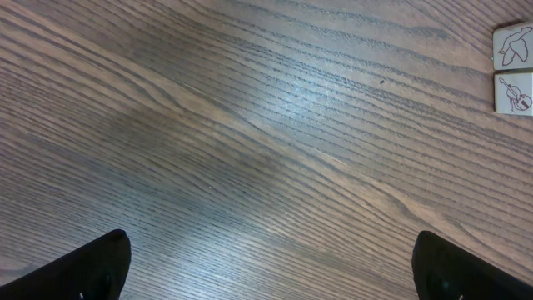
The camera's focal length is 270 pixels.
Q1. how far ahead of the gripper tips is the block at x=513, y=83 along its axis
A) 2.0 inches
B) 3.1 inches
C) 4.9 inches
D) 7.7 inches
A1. C

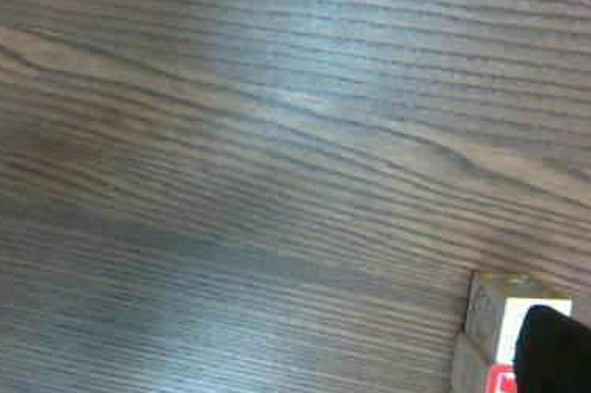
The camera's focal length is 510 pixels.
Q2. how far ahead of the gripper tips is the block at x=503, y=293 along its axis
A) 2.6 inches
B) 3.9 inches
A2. B

